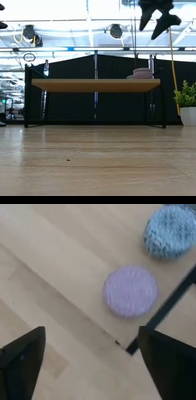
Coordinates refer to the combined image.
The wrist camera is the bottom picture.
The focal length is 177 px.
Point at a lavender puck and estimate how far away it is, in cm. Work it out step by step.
Pixel: (130, 290)
Opposite edges: (107, 303), (154, 279)
Span in pixels = √((154 − 107)² + (303 − 279)²) = 53 px
Actual span ≈ 6.2 cm
Depth = focal length × actual span / span in pixels = 177 × 6.2 / 53 = 20.7 cm
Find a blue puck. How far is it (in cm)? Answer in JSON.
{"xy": [173, 231], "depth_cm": 21.1}
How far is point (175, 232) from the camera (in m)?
0.210
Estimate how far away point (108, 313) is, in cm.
24.4
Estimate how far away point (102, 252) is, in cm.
26.2
